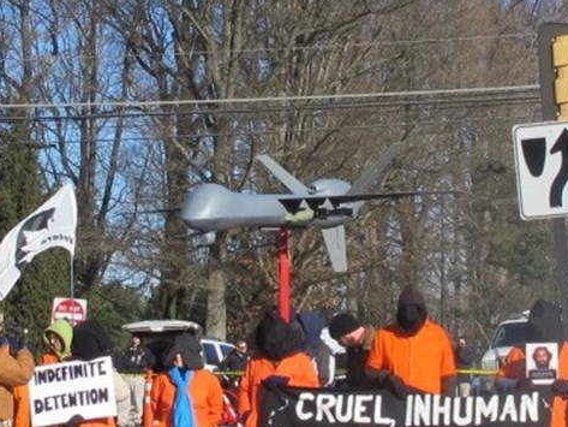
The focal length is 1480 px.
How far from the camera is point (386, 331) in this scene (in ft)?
36.7

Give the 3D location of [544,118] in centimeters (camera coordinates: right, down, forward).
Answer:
(235, -86, 1332)

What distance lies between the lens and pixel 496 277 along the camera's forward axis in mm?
48900

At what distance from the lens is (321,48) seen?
4092 centimetres

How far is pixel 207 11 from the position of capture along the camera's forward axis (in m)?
41.3

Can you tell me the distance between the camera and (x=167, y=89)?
4291cm

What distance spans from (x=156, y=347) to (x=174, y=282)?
93.4 feet

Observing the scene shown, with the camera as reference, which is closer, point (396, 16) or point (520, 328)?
point (520, 328)

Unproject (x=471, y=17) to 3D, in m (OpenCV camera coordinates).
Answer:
(5.59, -5.84, 44.06)

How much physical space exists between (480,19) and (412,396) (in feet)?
116

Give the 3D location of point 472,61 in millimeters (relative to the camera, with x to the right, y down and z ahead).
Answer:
(5634, -4521, 44141)

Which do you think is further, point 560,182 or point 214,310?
point 214,310

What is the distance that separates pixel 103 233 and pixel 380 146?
9785 millimetres

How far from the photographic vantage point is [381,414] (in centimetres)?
1110

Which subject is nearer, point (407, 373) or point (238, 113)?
point (407, 373)

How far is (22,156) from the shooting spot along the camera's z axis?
41072 millimetres

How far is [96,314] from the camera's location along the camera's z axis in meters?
45.8

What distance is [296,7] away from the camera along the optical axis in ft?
133

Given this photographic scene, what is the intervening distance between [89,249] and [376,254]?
9051 millimetres

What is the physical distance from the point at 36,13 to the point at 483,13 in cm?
1530

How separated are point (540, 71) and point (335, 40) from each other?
93.0 ft

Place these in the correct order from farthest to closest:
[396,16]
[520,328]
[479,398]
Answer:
1. [396,16]
2. [520,328]
3. [479,398]

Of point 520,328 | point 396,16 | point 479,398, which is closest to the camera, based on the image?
point 479,398
